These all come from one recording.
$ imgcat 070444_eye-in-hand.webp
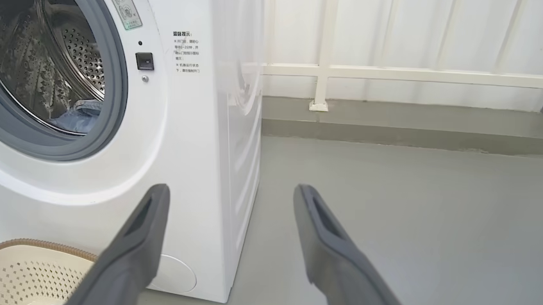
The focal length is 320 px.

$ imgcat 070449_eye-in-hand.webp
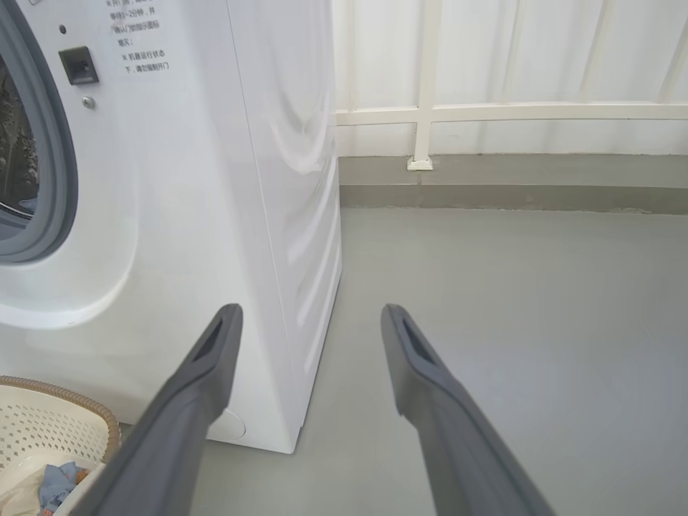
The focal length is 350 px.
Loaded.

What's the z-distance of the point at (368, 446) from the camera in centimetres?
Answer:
The camera is 44.7 cm from the point at (368, 446).
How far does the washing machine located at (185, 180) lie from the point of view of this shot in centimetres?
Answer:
Depth: 21.6 cm.
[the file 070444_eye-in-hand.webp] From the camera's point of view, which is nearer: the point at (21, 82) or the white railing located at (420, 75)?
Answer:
I'd say the point at (21, 82).
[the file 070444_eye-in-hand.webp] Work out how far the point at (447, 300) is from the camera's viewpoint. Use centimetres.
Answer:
Around 62.0 cm.
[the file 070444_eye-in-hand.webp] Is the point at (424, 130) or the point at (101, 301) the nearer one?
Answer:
The point at (101, 301) is nearer.
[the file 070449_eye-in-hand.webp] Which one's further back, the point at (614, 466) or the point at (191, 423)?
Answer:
The point at (614, 466), it's more distant.
